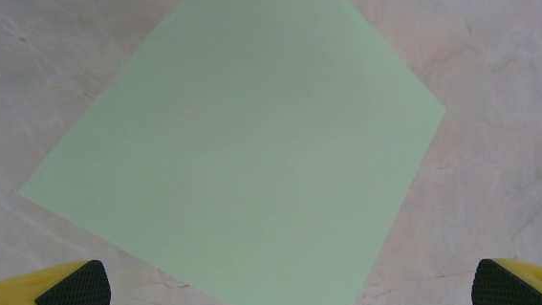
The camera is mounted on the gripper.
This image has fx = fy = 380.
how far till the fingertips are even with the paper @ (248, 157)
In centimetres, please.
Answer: 10.9 cm.
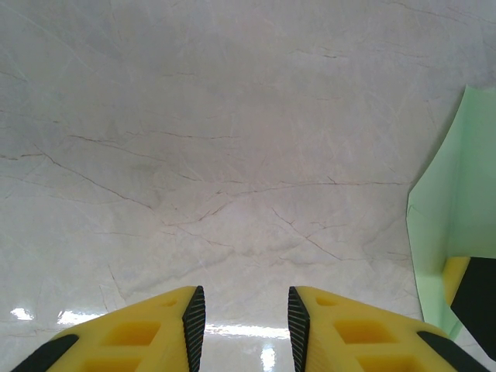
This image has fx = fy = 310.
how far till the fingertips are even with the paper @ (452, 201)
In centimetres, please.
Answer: 12.8 cm.
